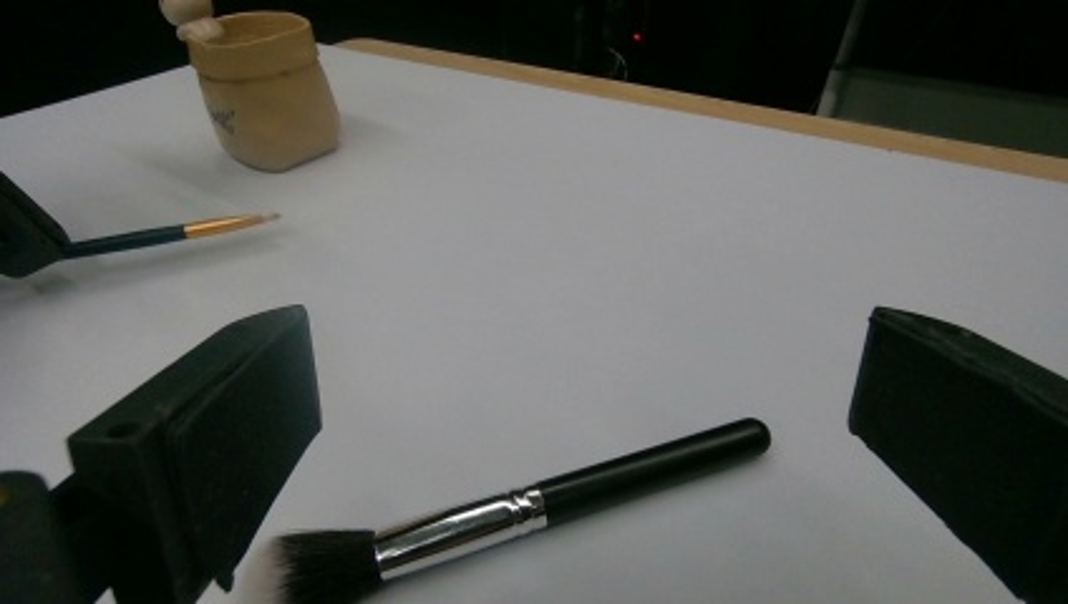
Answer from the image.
gripper aperture needed for the black handle seen at (636, 474)? I need it in metres. 0.011 m
Which one's nearer, the black handle seen at (636, 474) or the cup? the black handle
How long would the black handle seen at (636, 474) be if I held it up to a ruler? I need it in metres. 0.070 m
The black handle seen at (636, 474) is how far from the black-handled makeup brush seen at (338, 562)? I need it in metres. 0.081 m
